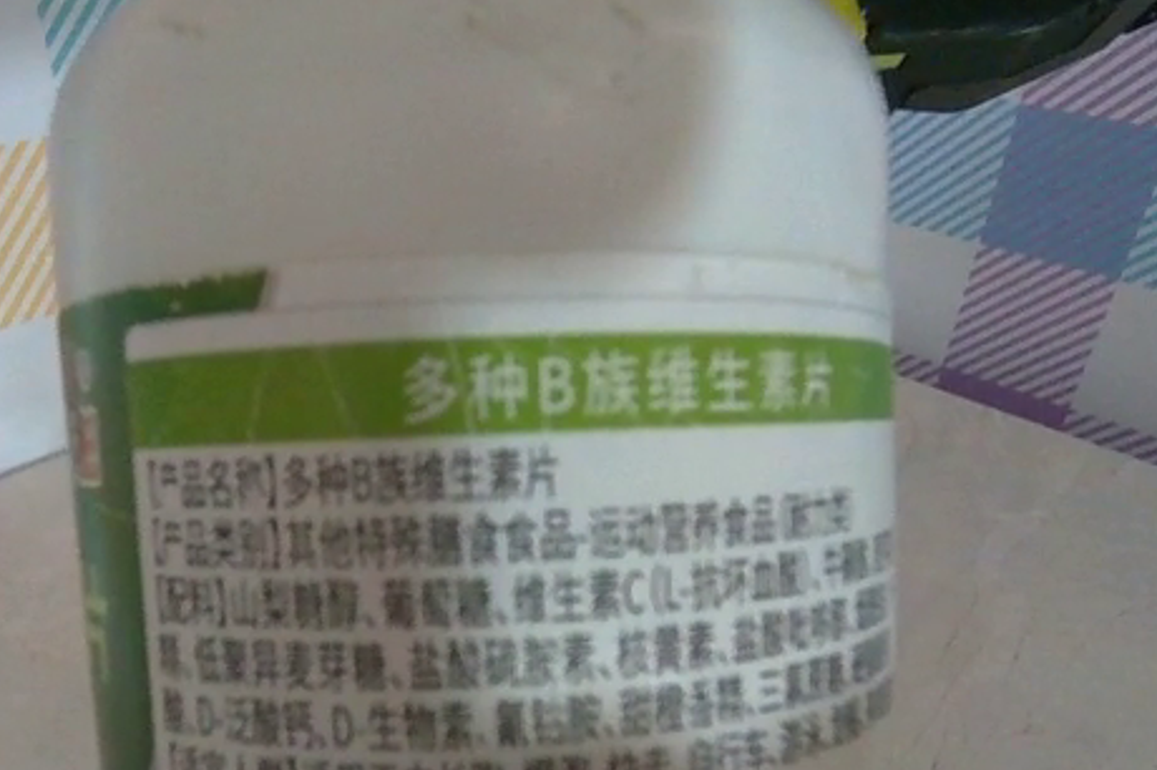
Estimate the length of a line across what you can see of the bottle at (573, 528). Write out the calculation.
Physical size ≈ 4.6 cm
Opposite edges: (79, 528), (891, 528)
Size in pixels = 891 − 79 = 812 px
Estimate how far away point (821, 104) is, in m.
0.05
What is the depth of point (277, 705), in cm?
4.8
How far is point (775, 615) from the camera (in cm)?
5.0
